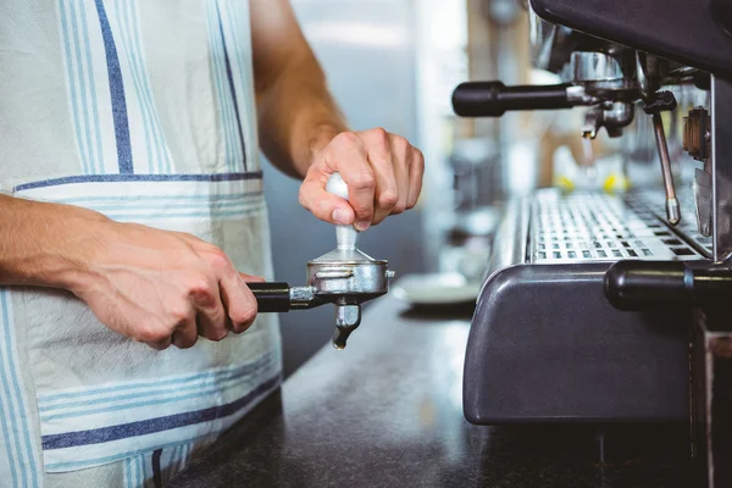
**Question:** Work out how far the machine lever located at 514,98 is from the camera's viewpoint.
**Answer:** 1.35 m

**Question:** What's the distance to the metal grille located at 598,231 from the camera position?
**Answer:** 1.43 m

